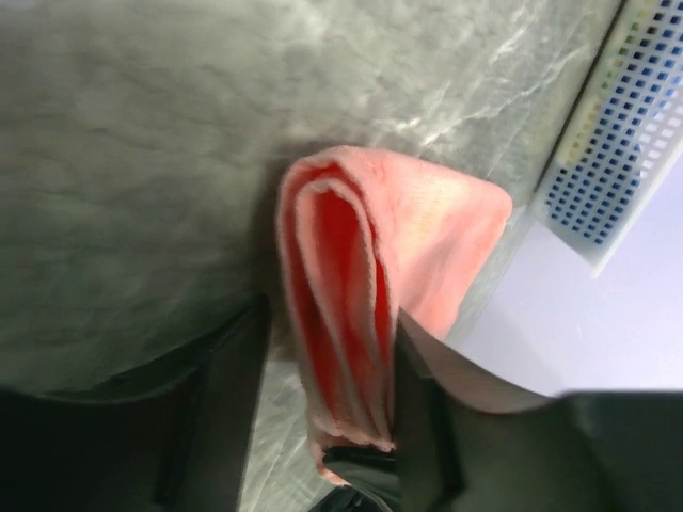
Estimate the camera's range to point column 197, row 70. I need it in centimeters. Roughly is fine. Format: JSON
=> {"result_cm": 9}
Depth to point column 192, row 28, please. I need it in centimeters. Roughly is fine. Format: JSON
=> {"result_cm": 8}
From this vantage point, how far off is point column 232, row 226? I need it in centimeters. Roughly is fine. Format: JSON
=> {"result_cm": 12}
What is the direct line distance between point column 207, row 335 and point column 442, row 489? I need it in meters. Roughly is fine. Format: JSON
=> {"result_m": 0.06}
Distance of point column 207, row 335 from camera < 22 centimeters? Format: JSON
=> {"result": true}
